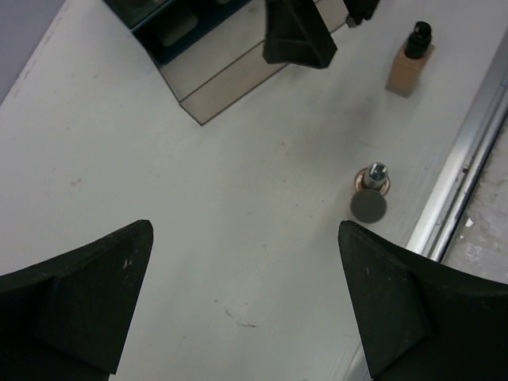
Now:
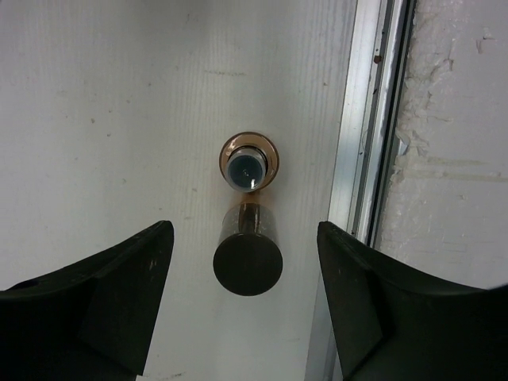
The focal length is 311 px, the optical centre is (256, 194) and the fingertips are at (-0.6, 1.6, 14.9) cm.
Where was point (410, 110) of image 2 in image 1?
[480, 200]
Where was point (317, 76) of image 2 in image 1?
[422, 163]
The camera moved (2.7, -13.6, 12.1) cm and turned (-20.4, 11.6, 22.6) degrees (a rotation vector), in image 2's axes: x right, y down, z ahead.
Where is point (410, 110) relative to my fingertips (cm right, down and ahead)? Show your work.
In image 1: (480, 200)
Lens distortion: small
With the camera's turn undone = (480, 200) rotated by (20.4, -11.6, -22.6) degrees = (378, 17)
Disparity in y = 17 − 110 = -93 px
Pixels from centre = 17 − 194 = -177 px
Depth = (focal length × move down − pixels from centre × move ahead) ÷ disparity = (311 × (-13.6) − (-177) × 12.1) ÷ (-93) = (-4229.6 − (-2141.7)) ÷ (-93) = -2087.9 ÷ (-93) = 22.5 cm
Right of the camera ≈ 11.3 cm
Down from the camera ≈ -6.1 cm
From the fingertips = (right, down, depth) − fingertips = (11.3, -6.1, 22.5) − (-0.6, 1.6, 14.9) = (11.9, -7.7, 7.6) cm
Between the fingers? no
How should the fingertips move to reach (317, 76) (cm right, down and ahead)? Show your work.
In image 1: (422, 163)
Lens distortion: small
With the camera's turn undone = (422, 163) rotated by (20.4, -11.6, -22.6) degrees = (318, -4)
Disparity in y = -4 − 76 = -80 px
Pixels from centre = -4 − 194 = -198 px
Depth = (focal length × move down − pixels from centre × move ahead) ÷ disparity = (311 × (-13.6) − (-198) × 12.1) ÷ (-80) = (-4229.6 − (-2395.8)) ÷ (-80) = -1833.8 ÷ (-80) = 22.9 cm
Right of the camera = (x − centre x) × depth ÷ focal length = (317 − 256) × 22.9 ÷ 311 = 4.5 cm
Down from the camera = (y − centre y) × depth ÷ focal length = (76 − 194) × 22.9 ÷ 311 = -8.7 cm
From the fingertips = (right, down, depth) − fingertips = (4.5, -8.7, 22.9) − (-0.6, 1.6, 14.9) = (5.1, -10.3, 8.0) cm
Between the fingers? no
